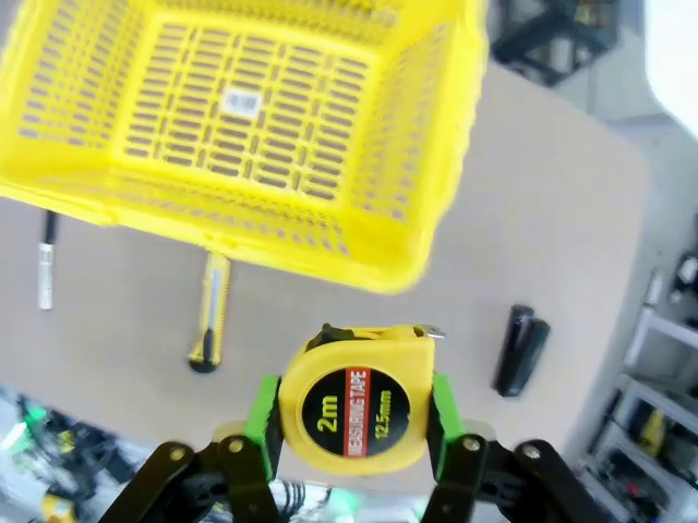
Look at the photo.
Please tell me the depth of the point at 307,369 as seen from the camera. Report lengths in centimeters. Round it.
12 cm
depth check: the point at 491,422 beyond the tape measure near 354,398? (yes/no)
yes
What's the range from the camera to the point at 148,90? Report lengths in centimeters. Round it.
37 cm
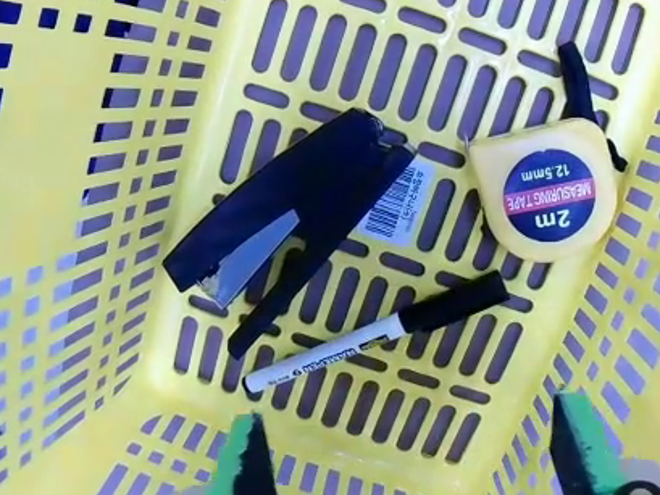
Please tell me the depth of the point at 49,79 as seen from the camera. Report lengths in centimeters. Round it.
15 cm
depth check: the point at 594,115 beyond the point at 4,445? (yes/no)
yes
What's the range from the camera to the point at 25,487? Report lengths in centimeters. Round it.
20 cm
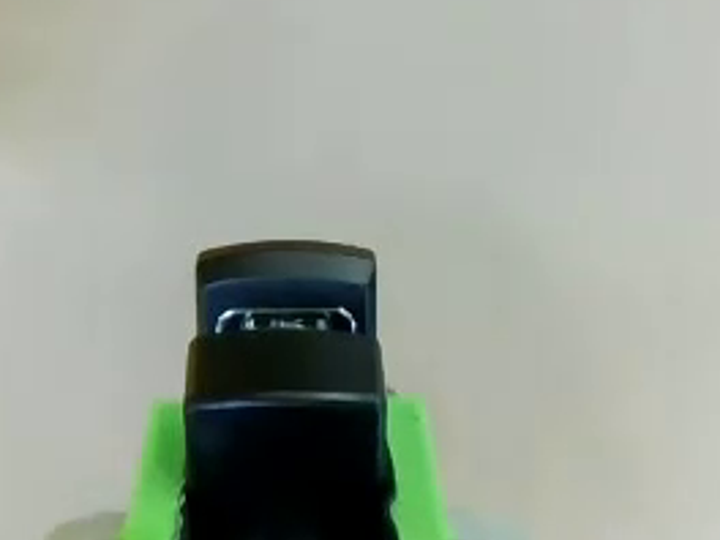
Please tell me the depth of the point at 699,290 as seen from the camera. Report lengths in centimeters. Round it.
46 cm
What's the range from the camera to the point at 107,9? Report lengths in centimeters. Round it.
42 cm
